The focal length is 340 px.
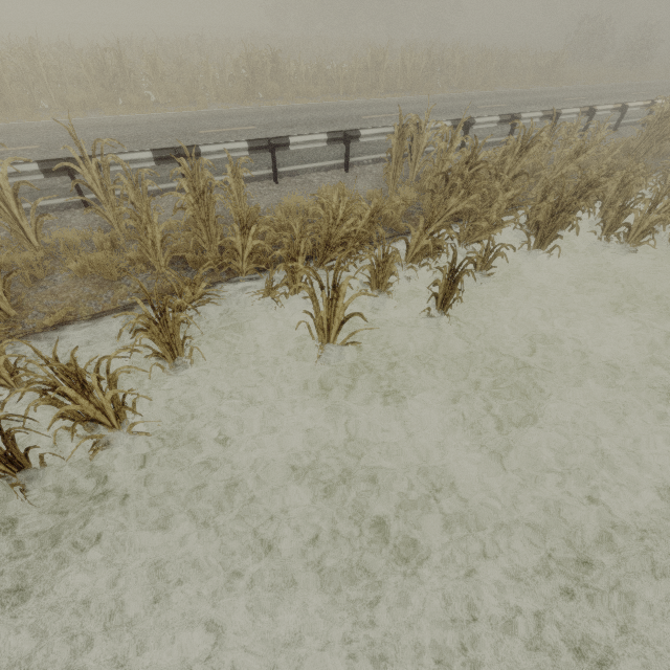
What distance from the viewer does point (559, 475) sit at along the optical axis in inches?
158

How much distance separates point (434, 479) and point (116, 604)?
3.33 meters

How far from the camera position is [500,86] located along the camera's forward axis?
2095 cm

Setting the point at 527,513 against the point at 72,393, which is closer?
the point at 72,393

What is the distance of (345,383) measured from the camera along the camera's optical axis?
491 cm

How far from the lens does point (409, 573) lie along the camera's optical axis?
129 inches

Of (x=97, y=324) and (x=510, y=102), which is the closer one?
(x=97, y=324)

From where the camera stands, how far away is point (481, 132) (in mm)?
11703

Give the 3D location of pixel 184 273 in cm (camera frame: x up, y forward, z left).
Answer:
(101, 553, 248)

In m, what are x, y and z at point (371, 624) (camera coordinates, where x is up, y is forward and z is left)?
(-2.58, 2.99, -0.32)

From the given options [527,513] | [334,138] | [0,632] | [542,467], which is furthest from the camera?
[334,138]

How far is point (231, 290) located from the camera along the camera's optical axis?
18.5ft

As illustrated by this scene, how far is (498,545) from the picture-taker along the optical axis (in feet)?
11.4

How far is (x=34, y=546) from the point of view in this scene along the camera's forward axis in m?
3.24

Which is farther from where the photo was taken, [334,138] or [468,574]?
[334,138]

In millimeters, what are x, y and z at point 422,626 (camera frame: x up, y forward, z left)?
(-2604, 2992, -781)

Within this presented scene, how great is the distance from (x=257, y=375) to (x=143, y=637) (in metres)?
2.92

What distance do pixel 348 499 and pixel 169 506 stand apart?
193 cm

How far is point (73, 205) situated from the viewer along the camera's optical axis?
268 inches

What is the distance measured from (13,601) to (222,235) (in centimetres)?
508

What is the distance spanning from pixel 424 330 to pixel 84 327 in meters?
5.26

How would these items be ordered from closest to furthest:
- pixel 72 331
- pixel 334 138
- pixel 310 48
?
pixel 72 331 < pixel 334 138 < pixel 310 48

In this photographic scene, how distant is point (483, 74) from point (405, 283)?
71.5 ft
